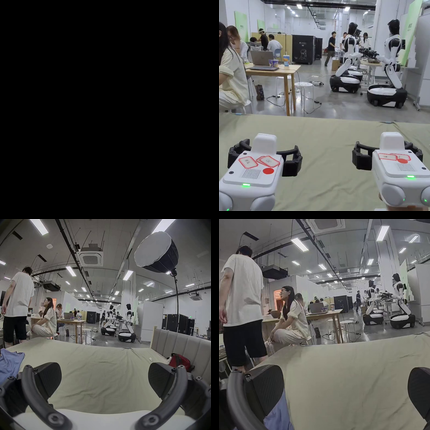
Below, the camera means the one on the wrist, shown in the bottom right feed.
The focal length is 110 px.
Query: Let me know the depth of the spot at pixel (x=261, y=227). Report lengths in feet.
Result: 11.9
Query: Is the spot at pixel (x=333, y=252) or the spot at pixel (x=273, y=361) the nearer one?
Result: spot at pixel (x=273, y=361)
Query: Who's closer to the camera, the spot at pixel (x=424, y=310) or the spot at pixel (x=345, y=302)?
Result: spot at pixel (x=424, y=310)
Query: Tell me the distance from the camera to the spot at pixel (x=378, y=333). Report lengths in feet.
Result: 8.8
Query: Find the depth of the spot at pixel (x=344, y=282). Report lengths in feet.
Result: 25.1
